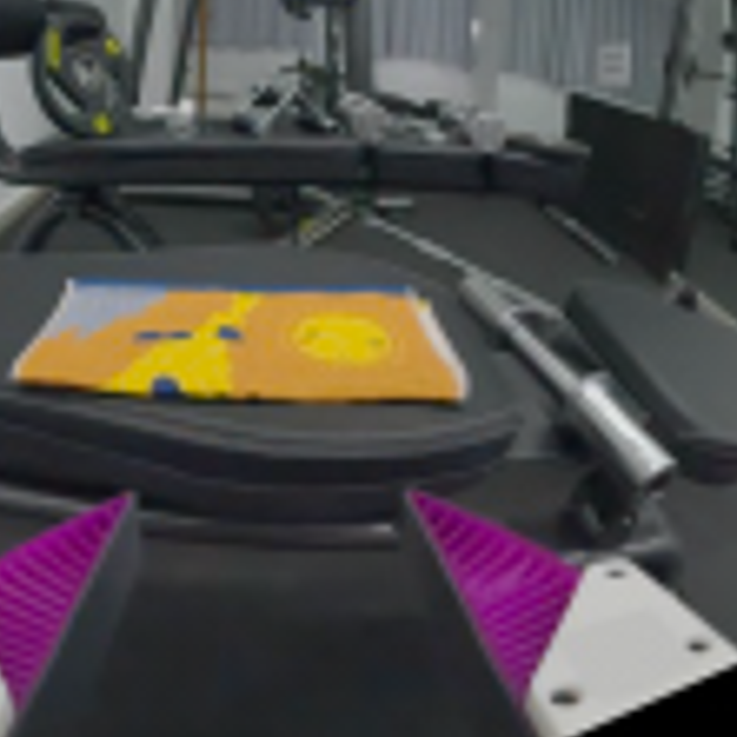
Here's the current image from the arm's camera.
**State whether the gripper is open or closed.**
Open

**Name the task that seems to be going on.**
Picking up or folding a towel

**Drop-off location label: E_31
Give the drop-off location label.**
E_31

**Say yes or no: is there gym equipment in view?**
Yes

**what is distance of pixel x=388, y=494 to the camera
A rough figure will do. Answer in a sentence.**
From the look of it, pixel x=388, y=494 is 0.44 metres from the camera.

